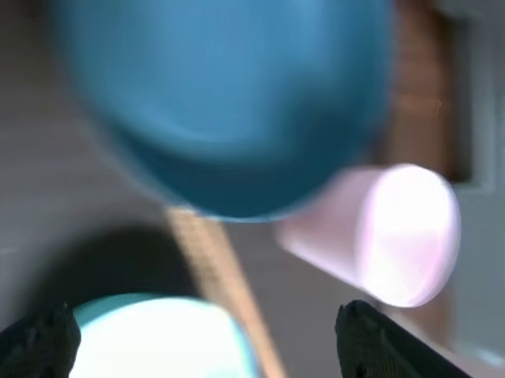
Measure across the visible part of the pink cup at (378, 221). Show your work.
Physical size ≈ 7.4 cm
Opposite edges: (346, 281), (409, 165)
Apparent size = √((409 - 346)² + (281 - 165)²) = 132 px
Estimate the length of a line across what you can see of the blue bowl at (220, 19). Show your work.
Physical size ≈ 19.1 cm
Opposite edges: (68, 70), (387, 70)
Apparent size = 387 - 68 = 319 px
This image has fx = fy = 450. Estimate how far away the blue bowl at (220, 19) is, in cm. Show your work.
Depth = focal length × physical size / apparent size = 450 × 19.1 / 319 = 26.9 cm
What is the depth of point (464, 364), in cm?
43.7
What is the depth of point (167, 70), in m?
0.26
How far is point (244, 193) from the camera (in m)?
0.25
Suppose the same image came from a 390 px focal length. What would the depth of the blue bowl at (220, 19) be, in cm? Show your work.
Depth = focal length × physical size / apparent size = 390 × 19.1 / 319 = 23.4 cm
